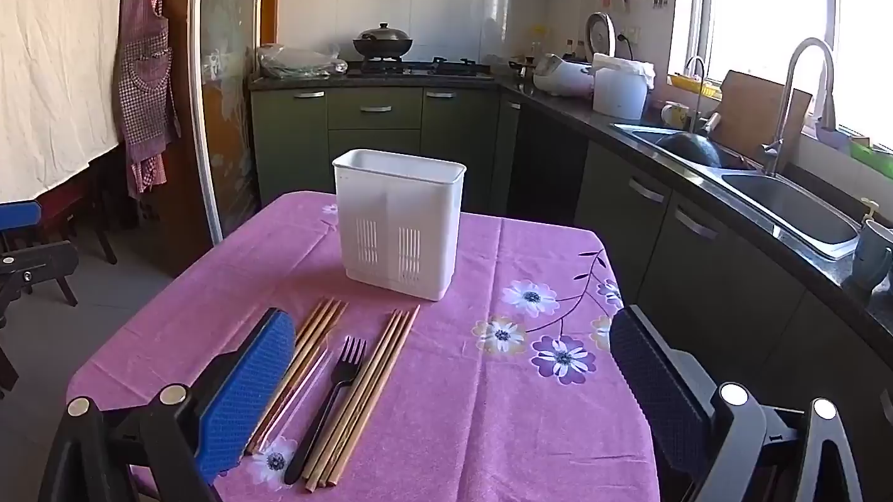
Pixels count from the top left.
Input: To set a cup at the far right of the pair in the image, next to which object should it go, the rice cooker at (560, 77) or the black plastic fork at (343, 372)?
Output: the rice cooker
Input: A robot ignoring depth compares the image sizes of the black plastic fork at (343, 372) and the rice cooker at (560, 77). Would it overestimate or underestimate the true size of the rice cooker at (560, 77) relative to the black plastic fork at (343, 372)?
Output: underestimate
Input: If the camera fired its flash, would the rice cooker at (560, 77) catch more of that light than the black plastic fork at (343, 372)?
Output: no
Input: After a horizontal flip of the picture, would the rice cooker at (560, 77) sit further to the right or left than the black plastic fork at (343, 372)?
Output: left
